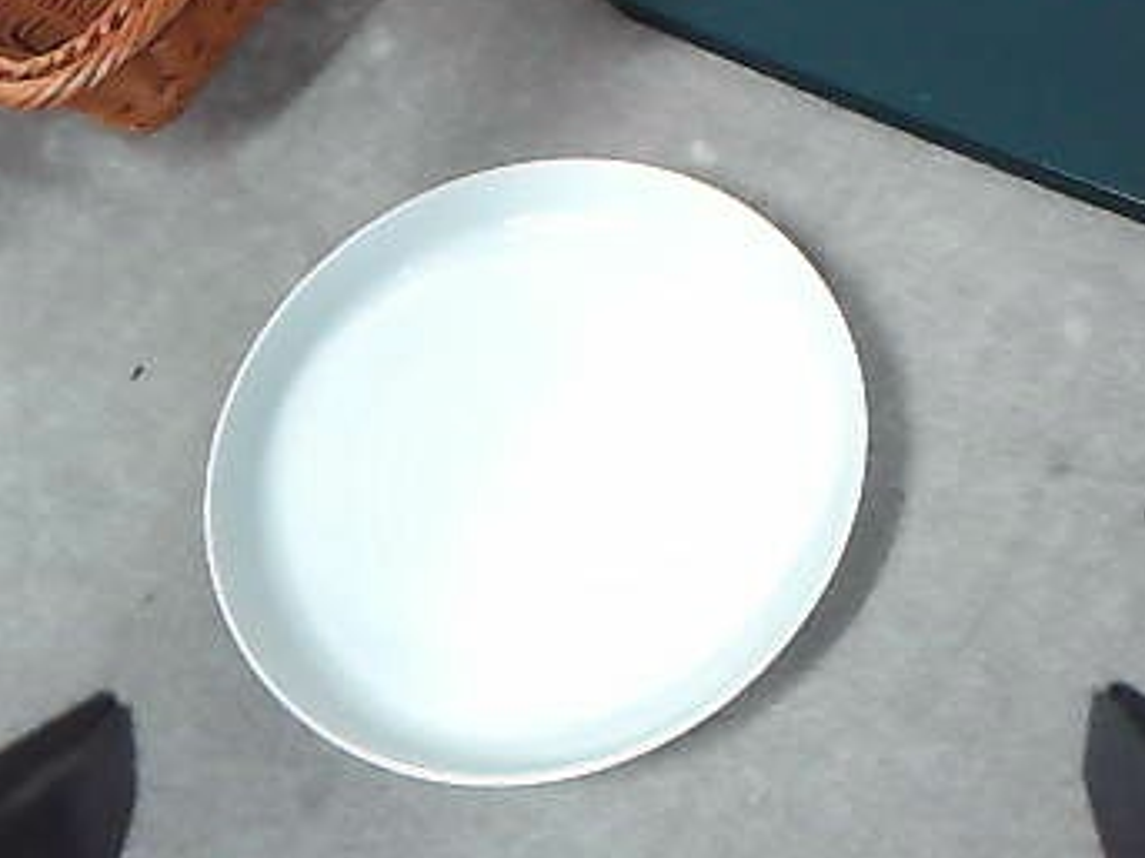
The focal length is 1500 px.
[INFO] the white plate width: 18 cm.
